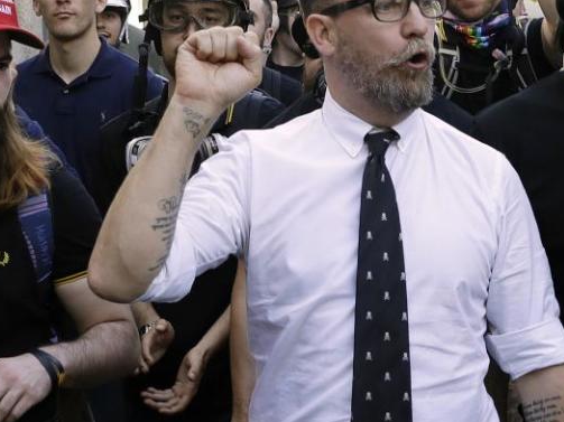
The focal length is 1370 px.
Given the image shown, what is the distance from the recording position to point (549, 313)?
10.7 feet

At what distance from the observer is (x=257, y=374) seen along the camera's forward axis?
327cm

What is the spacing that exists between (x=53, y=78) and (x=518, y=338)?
11.9 feet

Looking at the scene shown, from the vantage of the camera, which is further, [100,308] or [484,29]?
[484,29]

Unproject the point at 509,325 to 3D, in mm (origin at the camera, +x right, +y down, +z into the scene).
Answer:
(541, 272, 3249)

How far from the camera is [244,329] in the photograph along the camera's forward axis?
152 inches

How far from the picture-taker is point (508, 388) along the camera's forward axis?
4.13m

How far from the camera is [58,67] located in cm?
643

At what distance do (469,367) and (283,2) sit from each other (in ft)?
20.3

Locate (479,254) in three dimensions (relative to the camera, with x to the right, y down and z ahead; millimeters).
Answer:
(456, 101, 3156)

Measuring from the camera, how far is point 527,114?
3706 mm

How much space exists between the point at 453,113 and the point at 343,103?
735 mm

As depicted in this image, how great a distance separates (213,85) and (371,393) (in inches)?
30.0

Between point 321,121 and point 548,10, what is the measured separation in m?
1.74

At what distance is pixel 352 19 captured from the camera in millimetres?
3438

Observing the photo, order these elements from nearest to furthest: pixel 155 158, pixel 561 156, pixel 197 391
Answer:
1. pixel 155 158
2. pixel 561 156
3. pixel 197 391

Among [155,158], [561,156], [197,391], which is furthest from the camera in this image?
[197,391]

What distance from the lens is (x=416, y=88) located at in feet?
10.8

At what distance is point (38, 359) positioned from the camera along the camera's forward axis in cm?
345

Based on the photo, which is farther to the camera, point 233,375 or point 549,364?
point 233,375

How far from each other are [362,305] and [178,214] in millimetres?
455

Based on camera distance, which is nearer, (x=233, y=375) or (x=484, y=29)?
(x=233, y=375)

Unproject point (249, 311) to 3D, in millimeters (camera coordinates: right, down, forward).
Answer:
(-76, 237, 3232)
